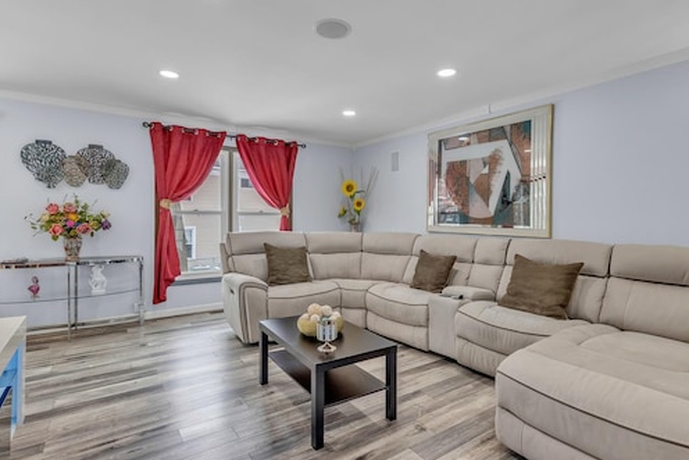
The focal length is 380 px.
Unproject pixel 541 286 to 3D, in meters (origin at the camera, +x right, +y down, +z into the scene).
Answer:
(1.49, 0.43, 2.80)

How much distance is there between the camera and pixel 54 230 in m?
3.71

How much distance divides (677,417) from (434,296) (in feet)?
6.50

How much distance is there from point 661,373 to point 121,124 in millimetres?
5022

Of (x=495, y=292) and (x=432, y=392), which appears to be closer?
(x=432, y=392)

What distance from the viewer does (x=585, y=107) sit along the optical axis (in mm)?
3169

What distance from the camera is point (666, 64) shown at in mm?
2686

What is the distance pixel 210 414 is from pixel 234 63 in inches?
98.3

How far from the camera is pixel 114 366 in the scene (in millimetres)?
3105

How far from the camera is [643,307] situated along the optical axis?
2.44m

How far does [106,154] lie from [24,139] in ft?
2.23

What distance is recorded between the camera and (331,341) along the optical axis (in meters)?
2.35

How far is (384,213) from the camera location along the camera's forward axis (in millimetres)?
5393

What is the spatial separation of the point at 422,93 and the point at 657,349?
271 centimetres

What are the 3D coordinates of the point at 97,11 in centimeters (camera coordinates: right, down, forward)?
(-144, -128, 224)

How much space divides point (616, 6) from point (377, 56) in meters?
1.48

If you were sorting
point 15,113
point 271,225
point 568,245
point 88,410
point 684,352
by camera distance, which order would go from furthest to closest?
1. point 271,225
2. point 15,113
3. point 568,245
4. point 88,410
5. point 684,352

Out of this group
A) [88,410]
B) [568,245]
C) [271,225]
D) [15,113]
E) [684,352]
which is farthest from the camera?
[271,225]

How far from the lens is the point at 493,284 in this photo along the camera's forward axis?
338cm

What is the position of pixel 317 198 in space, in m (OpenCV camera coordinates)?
(-0.40, -0.49, 5.69)

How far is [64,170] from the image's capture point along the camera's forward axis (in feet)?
13.0

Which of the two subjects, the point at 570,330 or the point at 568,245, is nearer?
the point at 570,330

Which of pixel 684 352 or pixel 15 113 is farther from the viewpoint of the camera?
pixel 15 113
